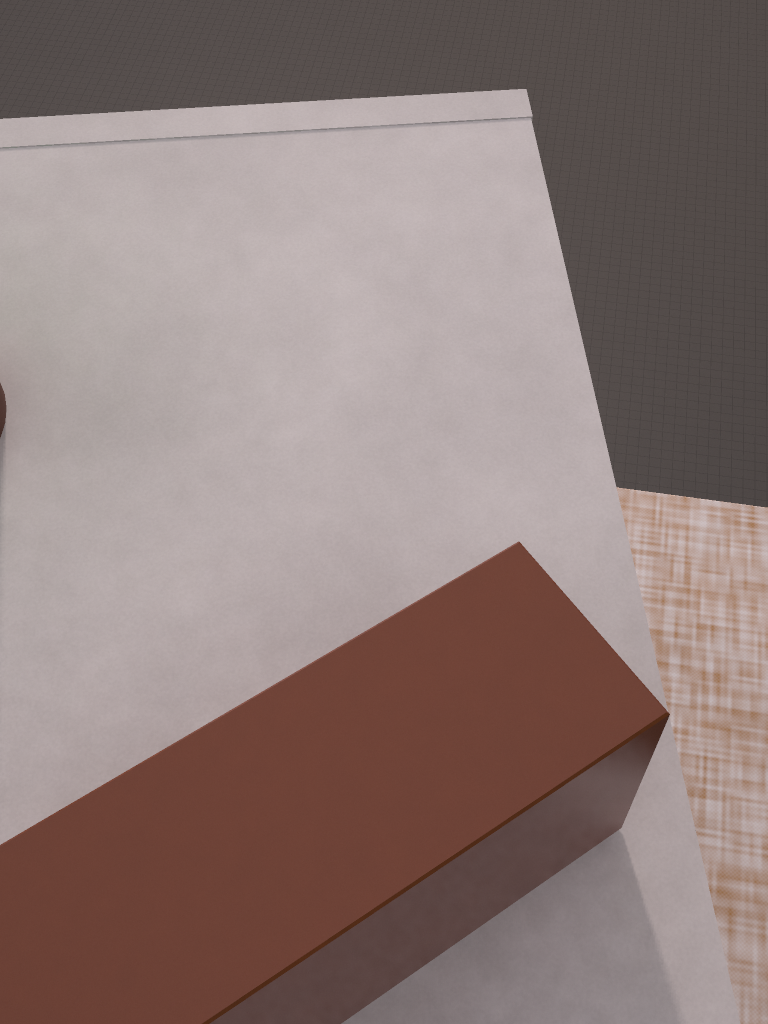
### What is the distance between the camera and the spot at x=345, y=415, in cm? Just the number.
30.9

### What is the distance between the camera and the spot at x=10, y=830, in cm? Just the number.
24.8

### What is the distance between the camera and the spot at x=71, y=75, in cm? Just the number.
197.9

### What is the distance between the camera and the spot at x=571, y=263, in cm? Just the number.
172.8

